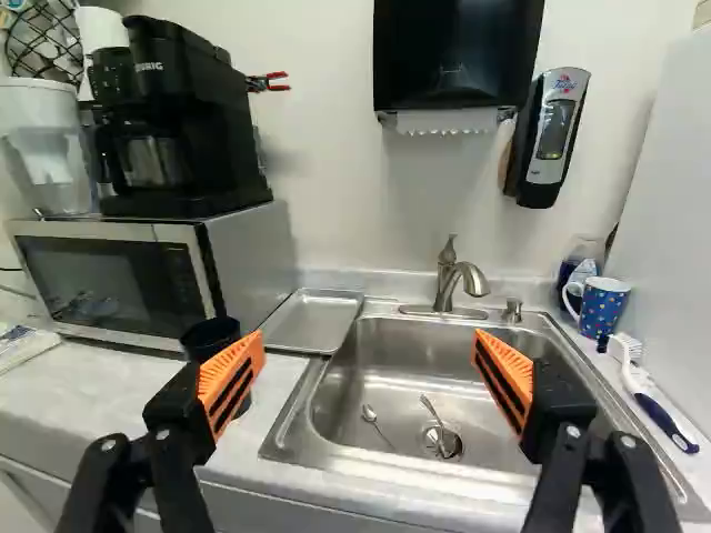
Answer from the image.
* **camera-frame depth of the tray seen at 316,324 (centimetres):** 71.3
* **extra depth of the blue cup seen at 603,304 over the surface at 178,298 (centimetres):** 10.8
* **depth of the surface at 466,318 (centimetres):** 73.2
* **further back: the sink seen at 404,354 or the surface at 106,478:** sink seen at 404,354
